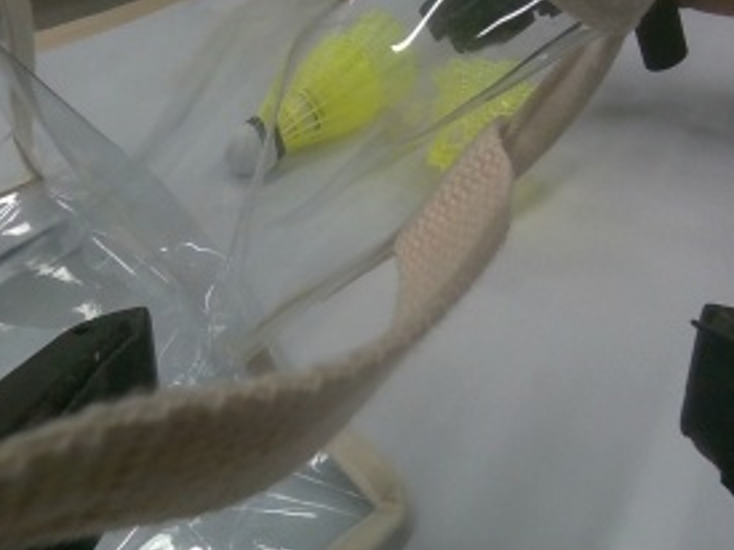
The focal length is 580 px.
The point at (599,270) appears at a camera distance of 251 mm.
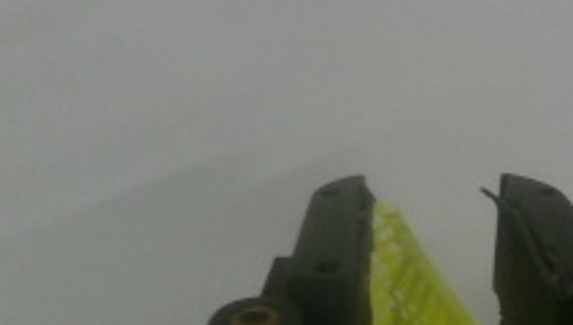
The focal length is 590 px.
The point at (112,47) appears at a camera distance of 169 mm.
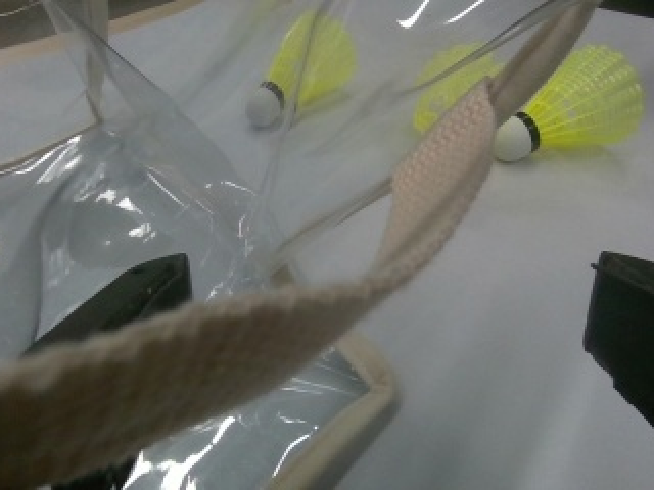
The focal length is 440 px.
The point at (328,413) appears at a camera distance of 150 mm.
